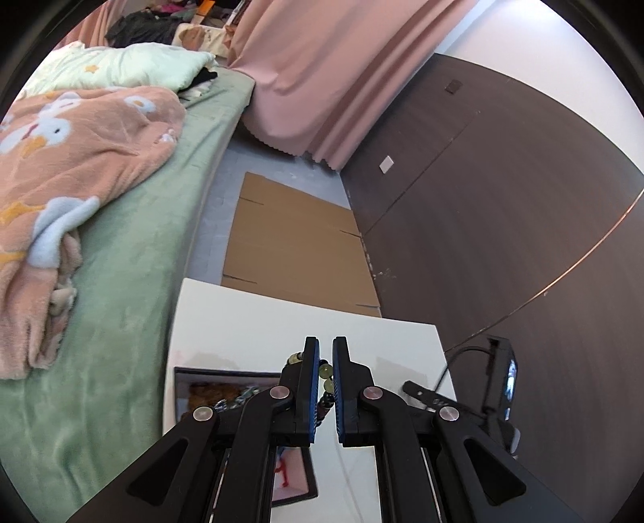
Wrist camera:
**In this picture, how far from the camera is pixel (265, 188)? Answer in a sentence.**
In this image, the depth of pixel (265, 188) is roughly 114.0 cm.

**Report the depth value at pixel (259, 326). Answer in a sentence.**
Pixel (259, 326) has a depth from the camera of 26.5 cm.

**Please compute the straight-line distance between pixel (265, 188) and pixel (183, 204). Answer in a sentence.**
The actual distance between pixel (265, 188) and pixel (183, 204) is close to 89.7 cm.

**Which is closer to the camera if you compare pixel (453, 285) and pixel (125, 335)? Answer in a sentence.**
Checking pixel (453, 285) against pixel (125, 335), the one with less depth is pixel (125, 335).

